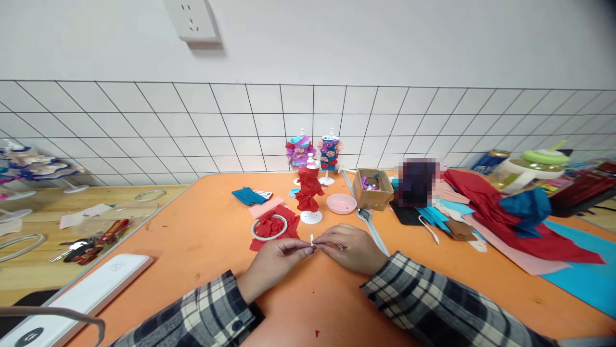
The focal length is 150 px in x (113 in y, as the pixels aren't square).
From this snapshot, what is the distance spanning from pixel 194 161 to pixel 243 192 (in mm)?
309

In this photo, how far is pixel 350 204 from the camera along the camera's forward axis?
0.465m

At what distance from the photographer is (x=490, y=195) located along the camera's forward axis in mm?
402

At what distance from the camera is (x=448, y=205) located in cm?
43.1

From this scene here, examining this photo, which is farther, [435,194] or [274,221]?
[435,194]

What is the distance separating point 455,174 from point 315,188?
50.8 cm

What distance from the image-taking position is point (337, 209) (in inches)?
17.68

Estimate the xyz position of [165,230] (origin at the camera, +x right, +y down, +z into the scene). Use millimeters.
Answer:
(-379, 185, 385)

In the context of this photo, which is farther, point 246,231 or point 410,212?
point 410,212

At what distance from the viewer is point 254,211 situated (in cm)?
44.3

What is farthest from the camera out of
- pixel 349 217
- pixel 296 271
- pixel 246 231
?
pixel 349 217

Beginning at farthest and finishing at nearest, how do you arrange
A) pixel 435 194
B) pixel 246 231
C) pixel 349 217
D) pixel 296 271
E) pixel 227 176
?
1. pixel 227 176
2. pixel 435 194
3. pixel 349 217
4. pixel 246 231
5. pixel 296 271

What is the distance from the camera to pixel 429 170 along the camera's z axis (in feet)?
1.312

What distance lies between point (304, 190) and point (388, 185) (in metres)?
0.262

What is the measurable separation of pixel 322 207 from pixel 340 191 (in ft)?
0.394

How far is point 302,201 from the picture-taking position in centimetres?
32.8

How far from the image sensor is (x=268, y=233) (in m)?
0.363

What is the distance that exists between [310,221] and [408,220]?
0.270 meters

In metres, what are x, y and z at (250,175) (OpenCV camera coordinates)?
(-0.257, 0.000, 0.609)

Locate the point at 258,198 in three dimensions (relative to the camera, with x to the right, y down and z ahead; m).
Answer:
(-0.179, 0.097, 0.486)

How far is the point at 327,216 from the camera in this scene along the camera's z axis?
1.404 feet

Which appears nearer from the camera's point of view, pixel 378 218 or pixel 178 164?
pixel 378 218

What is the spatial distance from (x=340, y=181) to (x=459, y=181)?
373 millimetres
